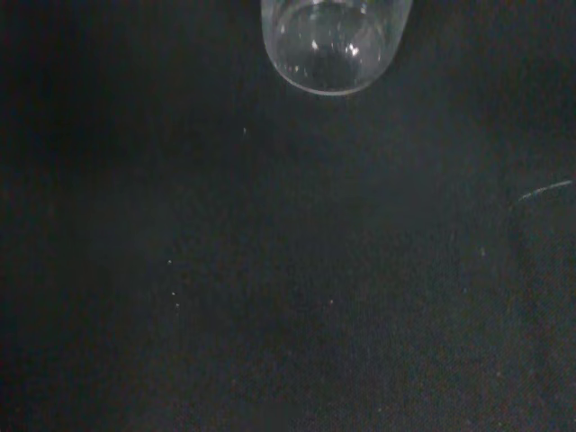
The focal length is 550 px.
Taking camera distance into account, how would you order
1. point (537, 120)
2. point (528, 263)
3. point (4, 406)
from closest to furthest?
1. point (4, 406)
2. point (528, 263)
3. point (537, 120)

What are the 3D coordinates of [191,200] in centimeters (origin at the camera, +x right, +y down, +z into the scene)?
(-3.3, -0.6, 18.5)

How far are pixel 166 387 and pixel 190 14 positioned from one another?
0.139 m

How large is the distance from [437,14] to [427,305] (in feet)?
0.386

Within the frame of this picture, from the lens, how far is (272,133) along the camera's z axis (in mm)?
196

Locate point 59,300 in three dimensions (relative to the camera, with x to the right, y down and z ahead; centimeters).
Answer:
(-7.1, 2.6, 17.1)

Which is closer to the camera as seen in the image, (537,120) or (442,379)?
(442,379)

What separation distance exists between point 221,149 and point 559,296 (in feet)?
0.396

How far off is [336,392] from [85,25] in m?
0.162

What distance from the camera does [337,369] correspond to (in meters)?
0.165

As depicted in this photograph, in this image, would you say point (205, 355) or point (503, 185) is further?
point (503, 185)

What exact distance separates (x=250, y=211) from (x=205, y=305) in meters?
0.034

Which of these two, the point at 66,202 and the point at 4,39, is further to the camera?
the point at 4,39

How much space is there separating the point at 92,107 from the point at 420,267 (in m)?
0.127

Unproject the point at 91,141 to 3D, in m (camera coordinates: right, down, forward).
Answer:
(-0.069, -0.026, 0.192)

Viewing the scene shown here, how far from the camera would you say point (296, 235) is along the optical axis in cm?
18.1

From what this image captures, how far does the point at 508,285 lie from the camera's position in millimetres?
177

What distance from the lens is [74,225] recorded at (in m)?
0.180

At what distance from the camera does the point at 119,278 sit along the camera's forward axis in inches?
6.84

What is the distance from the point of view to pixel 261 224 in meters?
0.182

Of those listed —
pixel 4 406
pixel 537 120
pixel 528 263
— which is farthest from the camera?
pixel 537 120

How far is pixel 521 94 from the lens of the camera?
0.674 ft

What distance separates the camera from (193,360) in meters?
0.165
